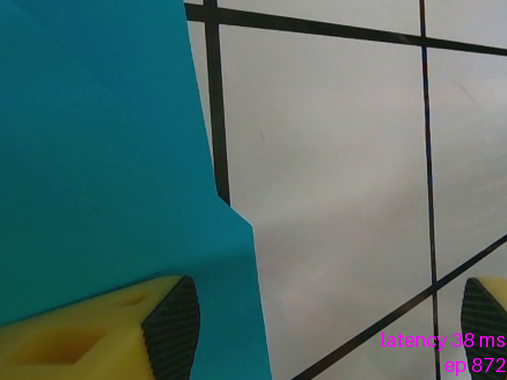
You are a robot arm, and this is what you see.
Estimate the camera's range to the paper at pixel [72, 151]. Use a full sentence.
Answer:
The paper at pixel [72, 151] is at a depth of 79mm.
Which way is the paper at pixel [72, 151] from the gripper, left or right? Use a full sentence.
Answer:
With respect to the fingers, the paper at pixel [72, 151] is located on the left.
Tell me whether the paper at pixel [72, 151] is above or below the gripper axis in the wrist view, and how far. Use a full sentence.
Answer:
The up/down move of the end effector in its own frame that lines it up with the paper at pixel [72, 151] is 34mm up.
